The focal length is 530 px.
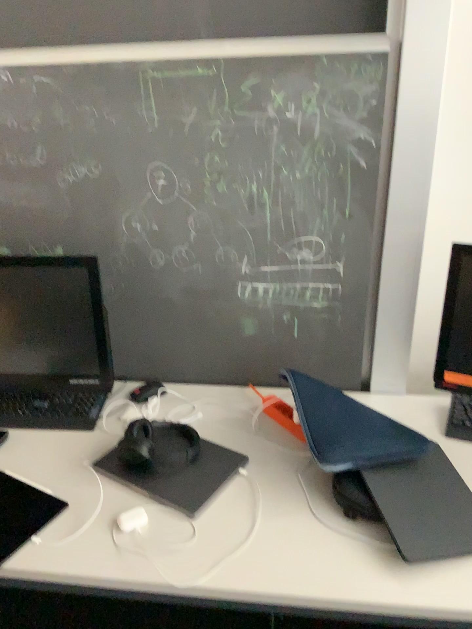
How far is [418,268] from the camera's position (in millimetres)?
1622

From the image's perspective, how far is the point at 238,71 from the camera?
127 centimetres

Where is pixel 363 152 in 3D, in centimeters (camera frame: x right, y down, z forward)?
(32, -39, 130)

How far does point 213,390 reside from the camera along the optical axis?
1573 mm

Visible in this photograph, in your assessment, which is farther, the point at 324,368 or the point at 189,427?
the point at 324,368

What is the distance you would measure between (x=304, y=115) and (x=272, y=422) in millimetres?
787

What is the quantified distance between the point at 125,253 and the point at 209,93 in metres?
0.49

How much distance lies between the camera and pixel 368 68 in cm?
123

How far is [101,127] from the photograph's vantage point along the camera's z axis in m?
1.37

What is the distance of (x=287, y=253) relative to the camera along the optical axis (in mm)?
1432

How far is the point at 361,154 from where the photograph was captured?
4.29ft

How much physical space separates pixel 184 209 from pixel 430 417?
859mm

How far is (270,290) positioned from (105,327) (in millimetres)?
517

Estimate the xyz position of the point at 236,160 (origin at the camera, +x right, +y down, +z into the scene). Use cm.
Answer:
(0, -38, 135)

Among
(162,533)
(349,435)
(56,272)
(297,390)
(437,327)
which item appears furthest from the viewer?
(437,327)

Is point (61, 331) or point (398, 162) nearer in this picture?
point (398, 162)

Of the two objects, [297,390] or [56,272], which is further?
[56,272]

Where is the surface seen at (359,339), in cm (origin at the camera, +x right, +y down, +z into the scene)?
(36, 9, 151)

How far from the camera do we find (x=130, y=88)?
132 centimetres

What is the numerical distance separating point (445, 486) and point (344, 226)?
2.20 feet

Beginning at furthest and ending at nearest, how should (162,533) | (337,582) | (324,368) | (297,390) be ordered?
(324,368)
(297,390)
(162,533)
(337,582)

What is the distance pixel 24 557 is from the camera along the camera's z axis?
101cm

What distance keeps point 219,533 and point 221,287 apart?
674mm
